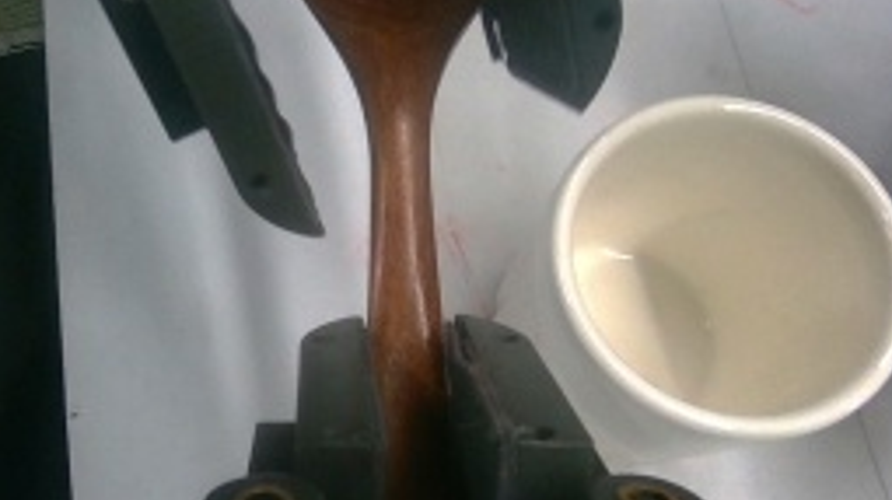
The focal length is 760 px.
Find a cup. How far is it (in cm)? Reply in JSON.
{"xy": [704, 295], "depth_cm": 18.7}
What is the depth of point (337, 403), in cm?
7.9
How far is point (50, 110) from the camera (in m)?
0.22
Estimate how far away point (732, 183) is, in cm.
15.5
